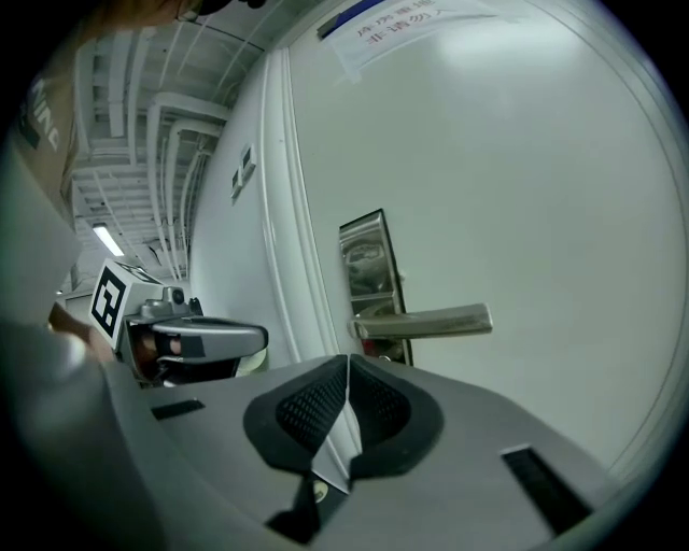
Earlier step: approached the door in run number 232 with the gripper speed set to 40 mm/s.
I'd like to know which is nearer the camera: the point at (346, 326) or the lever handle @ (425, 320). the lever handle @ (425, 320)
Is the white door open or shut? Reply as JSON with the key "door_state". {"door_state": "shut"}
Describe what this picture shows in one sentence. A fisheye view from a gripper with black fingertips shows a closed white door with a metal lever handle, with a second device bearing a black-and-white square marker on the left and pipes along the ceiling.
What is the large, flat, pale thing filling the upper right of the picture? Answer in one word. Door
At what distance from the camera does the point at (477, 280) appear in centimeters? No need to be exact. 14 cm
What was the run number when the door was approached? Run number 232
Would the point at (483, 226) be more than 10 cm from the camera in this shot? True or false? true
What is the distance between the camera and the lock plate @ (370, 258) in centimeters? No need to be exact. 20 cm
